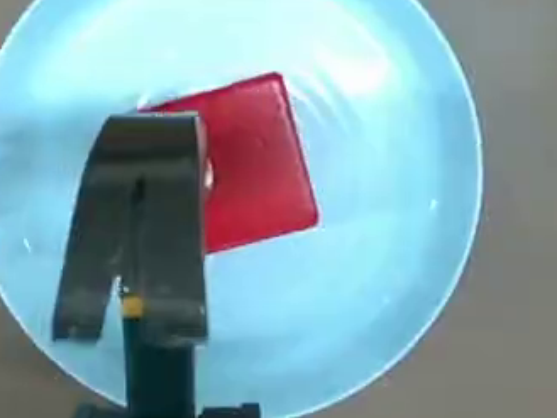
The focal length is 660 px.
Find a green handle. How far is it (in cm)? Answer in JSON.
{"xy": [161, 378], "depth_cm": 12.4}
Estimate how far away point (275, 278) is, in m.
0.26
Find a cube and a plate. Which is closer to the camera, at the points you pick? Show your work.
Cube: pixel (244, 165), depth ≈ 20.3 cm
Plate: pixel (393, 258), depth ≈ 25.5 cm
Depths: 20.3 < 25.5
Closer: cube
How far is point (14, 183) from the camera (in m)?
0.25
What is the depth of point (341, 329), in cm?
26.0
